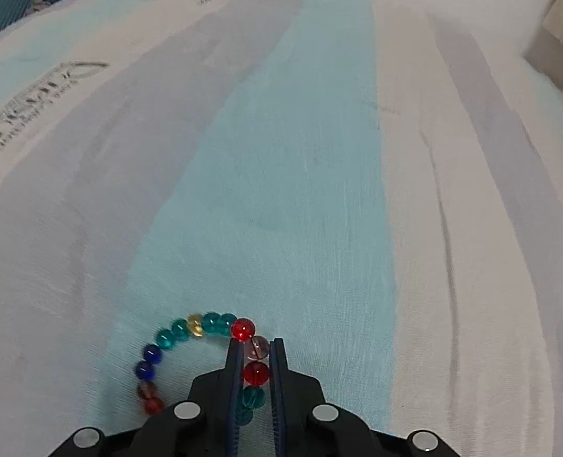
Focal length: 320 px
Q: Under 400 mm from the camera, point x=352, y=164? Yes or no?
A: Yes.
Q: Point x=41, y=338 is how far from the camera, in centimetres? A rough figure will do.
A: The depth is 12 cm.
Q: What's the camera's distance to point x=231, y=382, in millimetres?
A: Looks like 87 mm.
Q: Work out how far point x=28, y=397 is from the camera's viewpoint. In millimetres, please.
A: 104 mm.
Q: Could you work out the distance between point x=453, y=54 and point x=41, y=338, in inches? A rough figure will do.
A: About 31 in apart.
